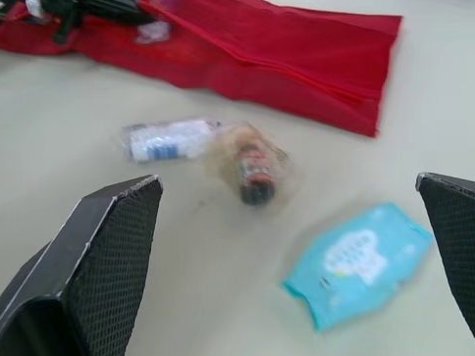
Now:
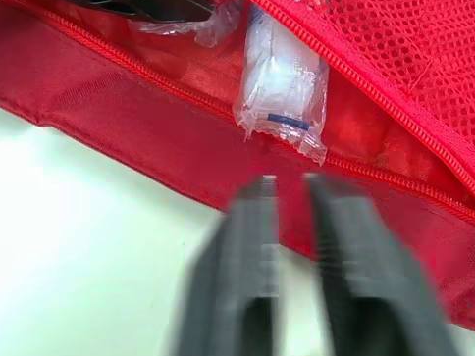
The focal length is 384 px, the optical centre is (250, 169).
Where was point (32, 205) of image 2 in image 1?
[113, 103]
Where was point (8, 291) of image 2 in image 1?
[107, 124]
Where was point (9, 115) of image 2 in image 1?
[102, 81]
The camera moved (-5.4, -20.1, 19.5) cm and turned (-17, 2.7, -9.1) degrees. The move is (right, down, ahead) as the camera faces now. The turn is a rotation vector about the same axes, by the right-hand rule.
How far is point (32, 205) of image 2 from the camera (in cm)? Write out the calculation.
Match in image 1: (113, 103)
Lens distortion: small
Corrected for the turn = (113, 103) rotated by (17, -2.7, 9.1) degrees = (99, -53)
Shift in y = -53 - 205 = -258 px
Pixels from centre = -53 - 169 = -222 px
Depth = (focal length * move down - pixels from centre * move ahead) / shift = (384 * (-20.1) - (-222) * 19.5) / (-258) = (-7718.4 - (-4329)) / (-258) = -3389.4 / (-258) = 13.1 cm
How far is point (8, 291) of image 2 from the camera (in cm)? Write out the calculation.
Match in image 1: (107, 124)
Lens distortion: small
Corrected for the turn = (107, 124) rotated by (17, -2.7, 9.1) degrees = (91, -29)
Shift in y = -29 - 291 = -320 px
Pixels from centre = -29 - 169 = -198 px
Depth = (focal length * move down - pixels from centre * move ahead) / shift = (384 * (-20.1) - (-198) * 19.5) / (-320) = (-7718.4 - (-3861)) / (-320) = -3857.4 / (-320) = 12.1 cm
